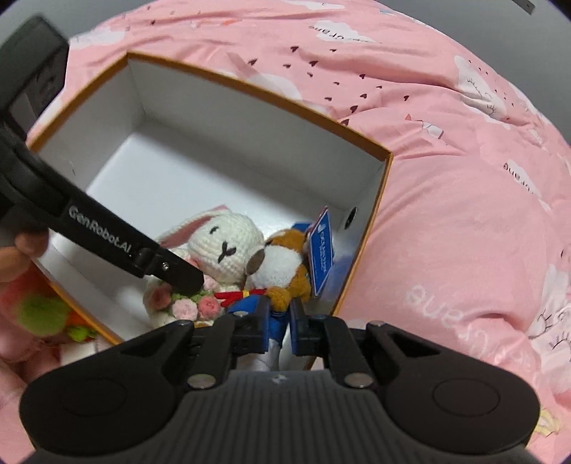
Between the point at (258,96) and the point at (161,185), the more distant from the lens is the point at (161,185).
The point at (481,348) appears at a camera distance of 14.5 cm.
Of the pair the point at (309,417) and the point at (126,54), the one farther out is the point at (126,54).
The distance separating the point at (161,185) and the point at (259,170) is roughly 11.5 cm.
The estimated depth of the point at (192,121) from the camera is 27.6 cm.
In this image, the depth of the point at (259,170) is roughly 30.0 cm.
